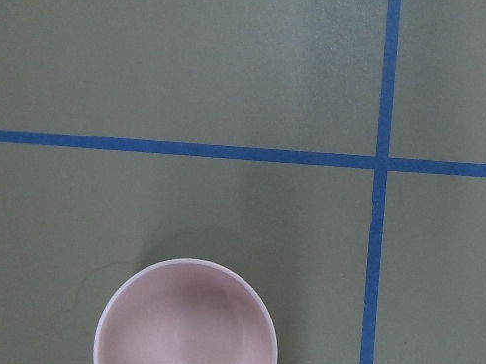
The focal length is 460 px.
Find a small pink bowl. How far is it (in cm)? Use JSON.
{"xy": [185, 341], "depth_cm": 35.0}
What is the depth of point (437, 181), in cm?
35.3
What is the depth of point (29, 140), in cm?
36.8
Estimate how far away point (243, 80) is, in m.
0.365
